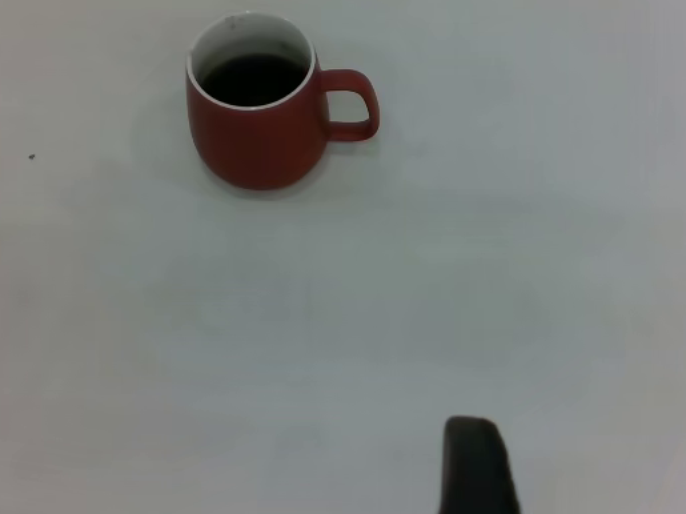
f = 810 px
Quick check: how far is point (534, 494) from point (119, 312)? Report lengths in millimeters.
It comes to 272 mm.
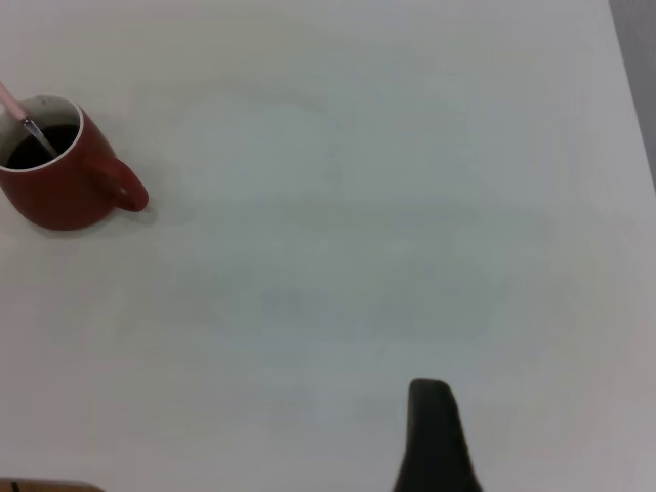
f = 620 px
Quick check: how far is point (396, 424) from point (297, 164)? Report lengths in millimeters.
It comes to 255 mm.
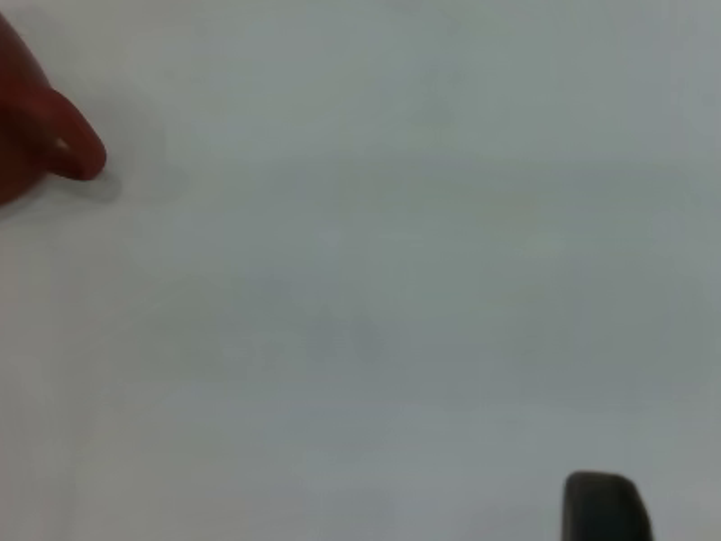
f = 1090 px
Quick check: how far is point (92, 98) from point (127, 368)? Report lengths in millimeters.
It comes to 160 mm.
